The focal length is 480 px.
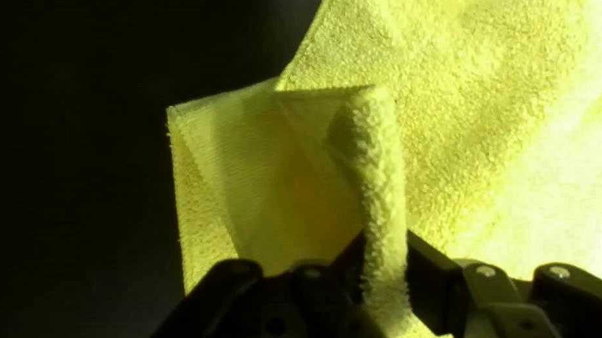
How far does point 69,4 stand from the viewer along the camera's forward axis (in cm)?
23.5

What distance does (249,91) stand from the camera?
23.0cm

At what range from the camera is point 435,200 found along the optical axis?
227mm

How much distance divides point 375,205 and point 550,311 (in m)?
0.060

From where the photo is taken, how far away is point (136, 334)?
0.759 ft

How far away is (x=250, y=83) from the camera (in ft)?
0.787

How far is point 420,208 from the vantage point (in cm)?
22.7

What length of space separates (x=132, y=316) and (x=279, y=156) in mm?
107

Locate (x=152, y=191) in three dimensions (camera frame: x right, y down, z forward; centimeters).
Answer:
(-7.3, 1.1, 23.4)

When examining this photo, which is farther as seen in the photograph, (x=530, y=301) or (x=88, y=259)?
(x=88, y=259)

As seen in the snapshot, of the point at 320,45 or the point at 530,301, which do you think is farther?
the point at 320,45

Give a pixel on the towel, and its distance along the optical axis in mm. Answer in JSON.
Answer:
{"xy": [463, 111], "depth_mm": 227}

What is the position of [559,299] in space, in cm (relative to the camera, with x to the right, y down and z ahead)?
(6.7, 3.4, 12.3)

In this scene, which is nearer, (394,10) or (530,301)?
(530,301)

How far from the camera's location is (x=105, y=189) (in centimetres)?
23.2

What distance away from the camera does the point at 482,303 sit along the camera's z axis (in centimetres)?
11.3

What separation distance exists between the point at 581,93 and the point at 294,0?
0.142 metres

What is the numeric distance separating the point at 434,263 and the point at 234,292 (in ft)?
0.208
